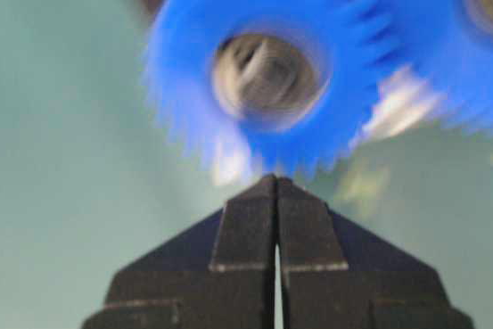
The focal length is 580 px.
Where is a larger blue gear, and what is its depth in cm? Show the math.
Pixel: (299, 1)
Opposite edges: (148, 49), (386, 75)
Span in pixels = sqrt((386 - 148)^2 + (75 - 49)^2) = 239 px
Actual span: about 6.2 cm
Distance = focal length * actual span / span in pixels = 580 * 6.2 / 239 = 15.0 cm
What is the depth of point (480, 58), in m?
0.154
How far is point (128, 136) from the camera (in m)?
0.241
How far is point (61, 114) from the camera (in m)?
0.238
